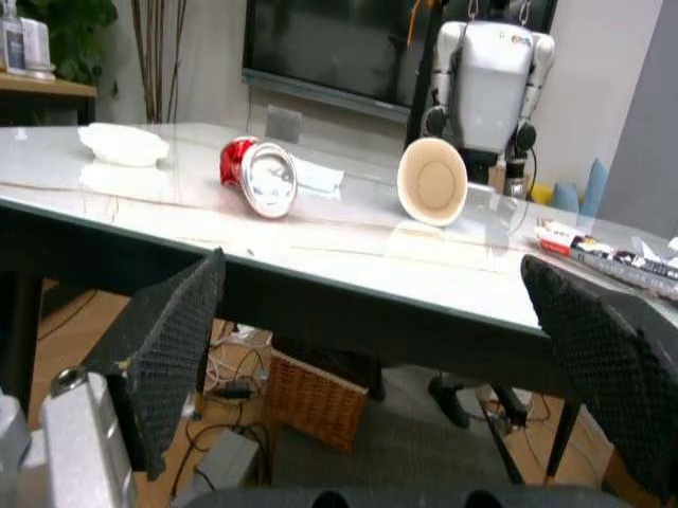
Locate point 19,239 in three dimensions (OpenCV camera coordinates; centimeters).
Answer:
(-23.9, -0.7, 25.4)

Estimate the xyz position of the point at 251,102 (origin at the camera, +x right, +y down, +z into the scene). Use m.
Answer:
(-0.628, -0.831, 2.511)

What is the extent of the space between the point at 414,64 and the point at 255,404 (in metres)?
1.92

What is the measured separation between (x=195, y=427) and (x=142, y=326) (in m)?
1.25

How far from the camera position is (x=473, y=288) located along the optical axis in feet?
0.95

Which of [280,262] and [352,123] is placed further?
[352,123]

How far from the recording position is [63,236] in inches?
9.85

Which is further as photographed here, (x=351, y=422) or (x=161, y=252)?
(x=351, y=422)

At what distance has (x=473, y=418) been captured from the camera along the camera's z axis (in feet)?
4.37

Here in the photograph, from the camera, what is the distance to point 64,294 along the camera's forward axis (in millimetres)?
1523

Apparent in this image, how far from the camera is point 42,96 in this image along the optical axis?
126.4cm

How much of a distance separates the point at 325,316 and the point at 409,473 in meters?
0.95

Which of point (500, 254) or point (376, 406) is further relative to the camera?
point (376, 406)

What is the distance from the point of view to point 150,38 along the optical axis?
2.16 m

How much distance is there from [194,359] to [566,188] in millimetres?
2693

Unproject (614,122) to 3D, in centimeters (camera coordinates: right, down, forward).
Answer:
(194.7, -68.5, 238.3)

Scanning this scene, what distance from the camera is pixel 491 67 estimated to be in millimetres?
1006

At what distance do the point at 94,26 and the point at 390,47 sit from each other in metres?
1.96

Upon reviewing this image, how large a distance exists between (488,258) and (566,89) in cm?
257.4

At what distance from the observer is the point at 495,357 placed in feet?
0.84

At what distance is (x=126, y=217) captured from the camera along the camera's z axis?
264 millimetres

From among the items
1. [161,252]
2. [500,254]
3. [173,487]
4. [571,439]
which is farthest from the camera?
[571,439]

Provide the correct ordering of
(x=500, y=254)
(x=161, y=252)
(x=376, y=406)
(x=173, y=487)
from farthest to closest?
(x=376, y=406), (x=173, y=487), (x=500, y=254), (x=161, y=252)
